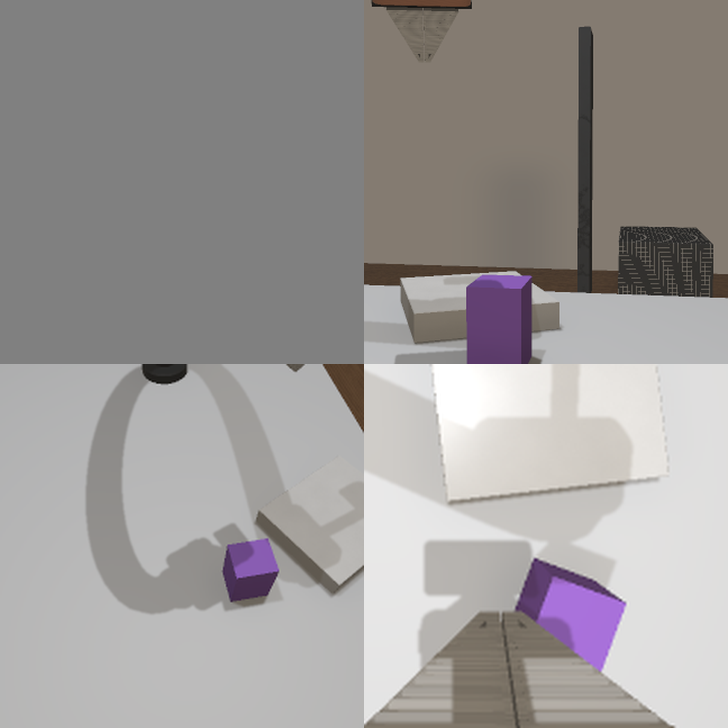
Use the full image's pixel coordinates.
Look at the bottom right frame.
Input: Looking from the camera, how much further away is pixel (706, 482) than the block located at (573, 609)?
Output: 82 millimetres
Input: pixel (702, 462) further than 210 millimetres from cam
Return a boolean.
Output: True
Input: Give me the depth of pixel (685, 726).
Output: 460 millimetres
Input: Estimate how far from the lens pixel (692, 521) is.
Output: 442 millimetres
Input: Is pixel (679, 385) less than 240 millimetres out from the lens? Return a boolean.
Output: False
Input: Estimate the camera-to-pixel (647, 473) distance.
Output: 400 millimetres
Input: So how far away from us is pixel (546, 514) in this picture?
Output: 422 millimetres
